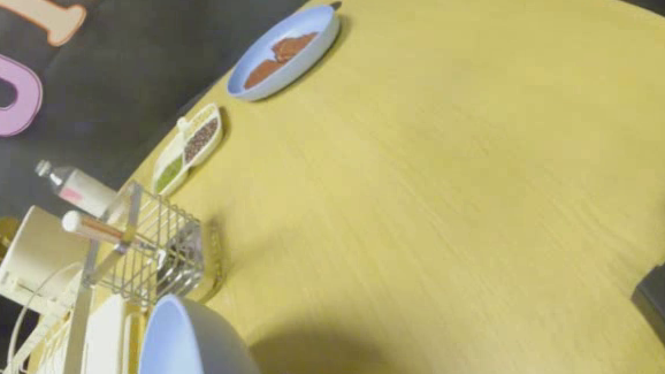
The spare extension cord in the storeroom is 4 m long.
which one closer to camera, the spot at column 491, row 212 or point column 277, row 201? Reply in plain English. -> The spot at column 491, row 212 is closer.
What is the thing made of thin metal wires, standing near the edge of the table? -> A wire basket
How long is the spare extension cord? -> The spare extension cord is 4 m long.
Find the depth of point column 61, row 218. In cm, please. Roughly is fine. Reply in plain English. -> Its depth is about 91 cm.
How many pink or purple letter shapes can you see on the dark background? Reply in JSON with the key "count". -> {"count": 1}
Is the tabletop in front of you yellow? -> Yes, it's yellow.
From point column 277, row 201, how far is the spot at column 491, row 212? In cm, please. Roughly is fine. Reply in plain English. -> Just about 19 cm.
What's the z-distance of point column 292, row 223 from the camera? In cm, please. Roughly is fine. Reply in plain English. -> I'd say 30 cm.
